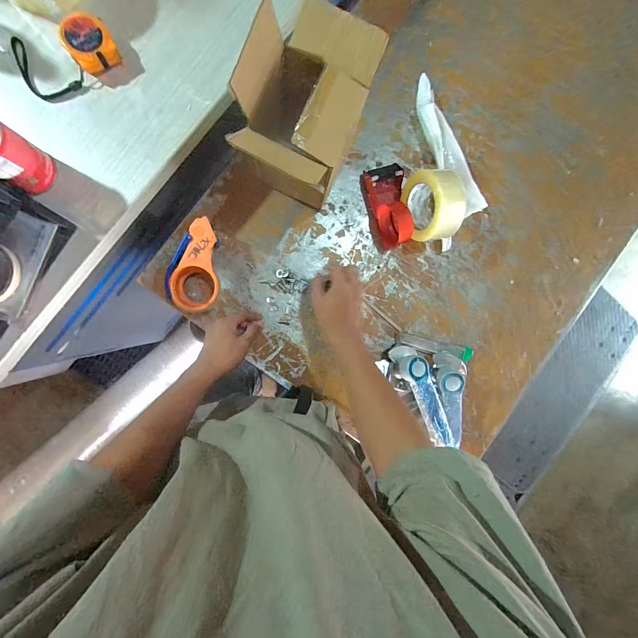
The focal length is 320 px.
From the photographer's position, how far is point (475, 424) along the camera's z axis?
676 millimetres

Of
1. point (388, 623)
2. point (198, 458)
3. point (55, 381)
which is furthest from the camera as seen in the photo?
point (55, 381)

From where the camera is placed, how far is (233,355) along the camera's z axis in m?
0.492

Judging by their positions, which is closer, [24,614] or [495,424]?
[24,614]

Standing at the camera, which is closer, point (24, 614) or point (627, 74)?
point (24, 614)

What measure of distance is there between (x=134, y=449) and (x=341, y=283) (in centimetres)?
36.6

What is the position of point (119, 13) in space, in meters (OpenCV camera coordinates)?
(-0.296, -0.454, 0.478)

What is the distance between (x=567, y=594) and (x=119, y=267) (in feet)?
8.735

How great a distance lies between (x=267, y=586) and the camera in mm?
227

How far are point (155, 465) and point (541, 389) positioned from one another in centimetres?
142.2

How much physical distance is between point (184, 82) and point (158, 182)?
157 mm

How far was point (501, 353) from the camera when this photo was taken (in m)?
0.670

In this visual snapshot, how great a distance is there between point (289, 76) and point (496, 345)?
0.608m

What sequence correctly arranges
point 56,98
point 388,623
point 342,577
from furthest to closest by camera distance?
point 56,98 > point 342,577 > point 388,623

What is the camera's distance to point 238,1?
1.660 feet

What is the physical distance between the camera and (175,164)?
1.683 feet

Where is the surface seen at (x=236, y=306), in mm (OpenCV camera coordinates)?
(-157, -24, 610)

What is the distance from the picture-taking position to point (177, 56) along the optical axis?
0.493m

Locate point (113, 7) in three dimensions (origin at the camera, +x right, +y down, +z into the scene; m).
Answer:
(-0.305, -0.462, 0.476)

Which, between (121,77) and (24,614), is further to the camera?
(121,77)

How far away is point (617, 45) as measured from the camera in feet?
2.115

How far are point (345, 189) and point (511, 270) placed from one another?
1.255 feet

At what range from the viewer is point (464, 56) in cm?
63.5
